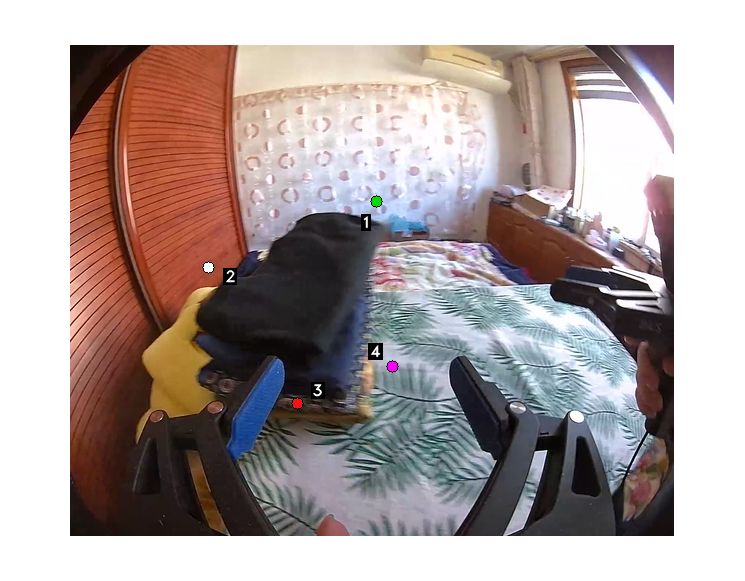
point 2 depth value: 0.740 m
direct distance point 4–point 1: 1.862 m
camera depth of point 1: 1.911 m
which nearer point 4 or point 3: point 3
